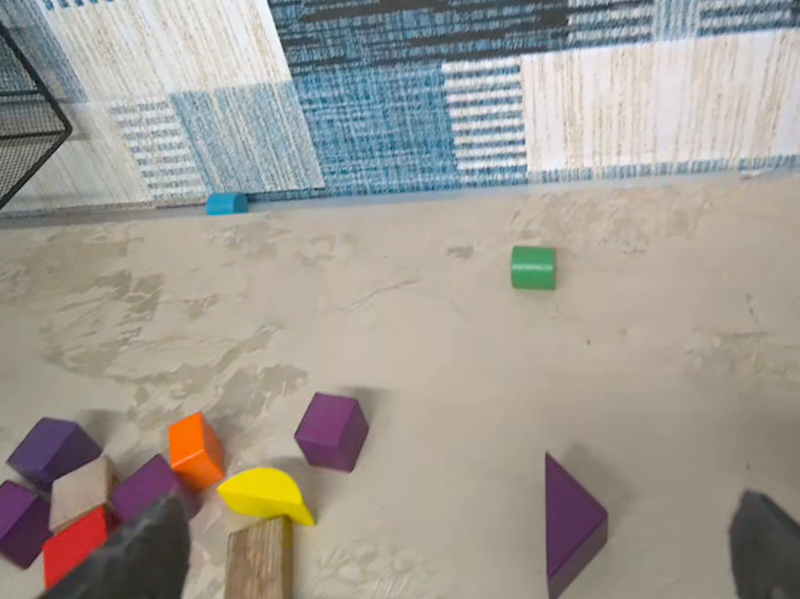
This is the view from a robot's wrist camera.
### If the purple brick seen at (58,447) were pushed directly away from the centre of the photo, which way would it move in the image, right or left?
left

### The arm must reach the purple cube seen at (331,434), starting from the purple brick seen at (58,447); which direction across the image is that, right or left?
right

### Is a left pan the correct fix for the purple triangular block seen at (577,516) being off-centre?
no

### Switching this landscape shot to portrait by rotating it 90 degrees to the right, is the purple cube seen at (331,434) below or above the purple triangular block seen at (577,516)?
above

